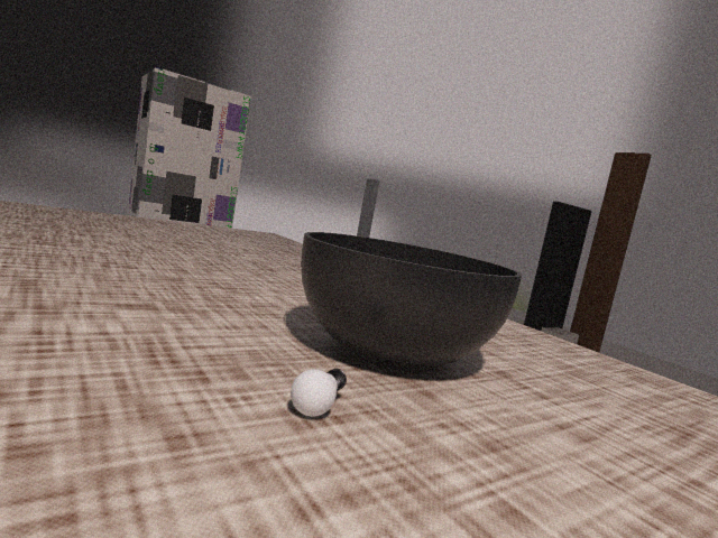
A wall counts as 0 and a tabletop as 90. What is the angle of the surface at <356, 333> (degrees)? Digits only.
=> 36
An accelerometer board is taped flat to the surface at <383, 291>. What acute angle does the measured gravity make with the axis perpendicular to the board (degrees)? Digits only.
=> 85
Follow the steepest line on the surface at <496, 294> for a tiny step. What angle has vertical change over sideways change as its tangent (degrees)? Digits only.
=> 87
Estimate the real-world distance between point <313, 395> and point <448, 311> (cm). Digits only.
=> 9.6
